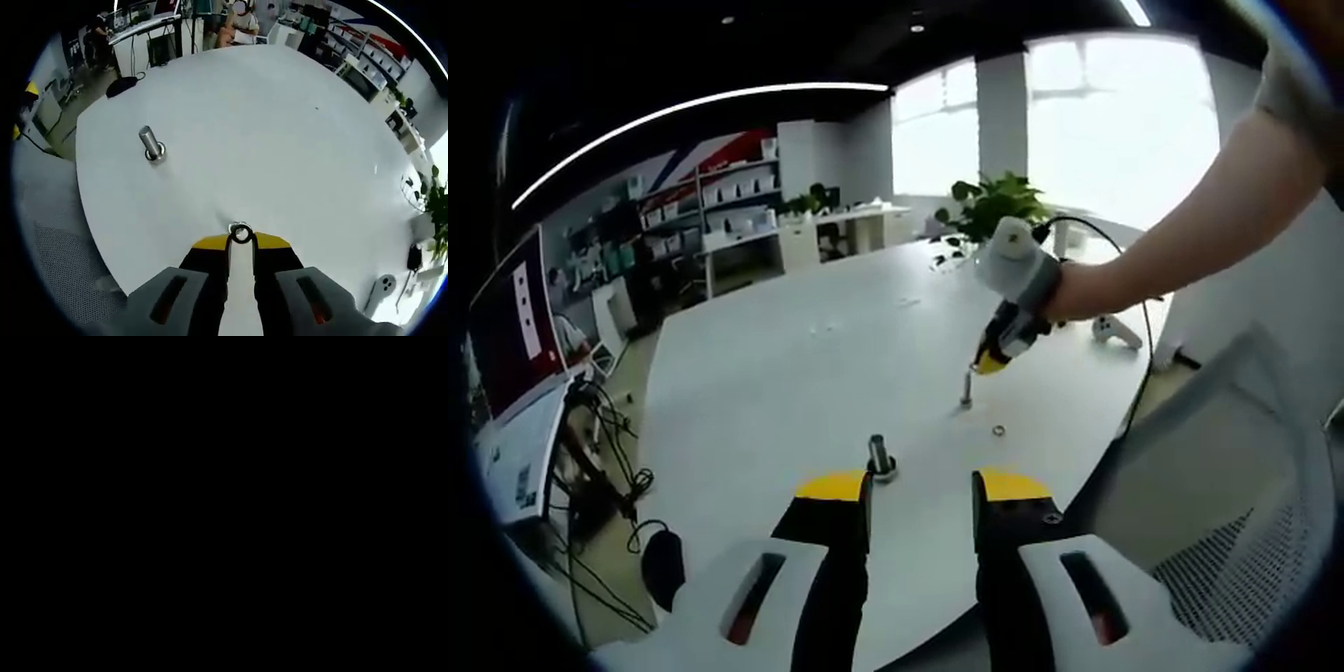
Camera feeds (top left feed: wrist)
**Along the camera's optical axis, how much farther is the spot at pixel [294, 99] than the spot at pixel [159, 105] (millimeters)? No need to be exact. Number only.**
73

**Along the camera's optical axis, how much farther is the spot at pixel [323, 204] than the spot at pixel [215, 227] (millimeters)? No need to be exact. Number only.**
35

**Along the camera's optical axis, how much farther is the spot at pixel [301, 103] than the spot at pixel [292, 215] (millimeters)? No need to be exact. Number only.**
139

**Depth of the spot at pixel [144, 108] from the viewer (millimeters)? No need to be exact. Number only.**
268

